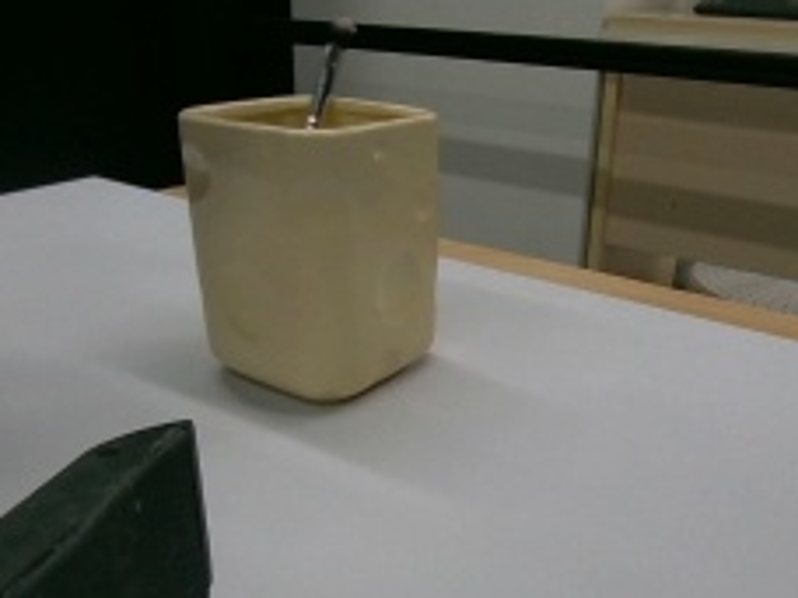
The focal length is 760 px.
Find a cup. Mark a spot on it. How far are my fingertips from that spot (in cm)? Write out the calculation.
Where the fingertips would meet: at (538, 449), depth ≈ 11.2 cm
Cup: at (313, 197), depth ≈ 26.7 cm
Ahead = object depth - fingertip depth = 26.7 - 11.2 = 15.5 cm
Right of the fingertips ≈ -6.7 cm
Down from the fingertips ≈ -7.9 cm
Straight-line distance = √(ahead² + right² + down²) = √(15.5² + (-6.7)² + (-7.9)²) = 18.6 cm
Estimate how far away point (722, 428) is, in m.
0.312
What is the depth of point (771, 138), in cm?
131.2
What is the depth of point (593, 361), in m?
0.364
